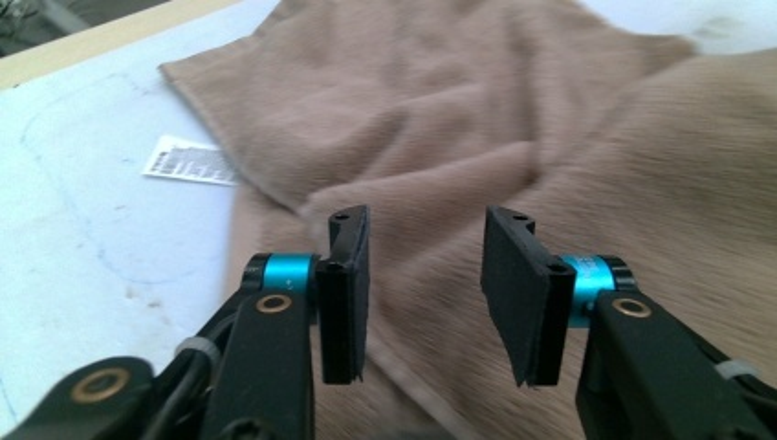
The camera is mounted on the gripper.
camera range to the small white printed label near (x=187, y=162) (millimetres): 233
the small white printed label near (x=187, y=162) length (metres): 0.04
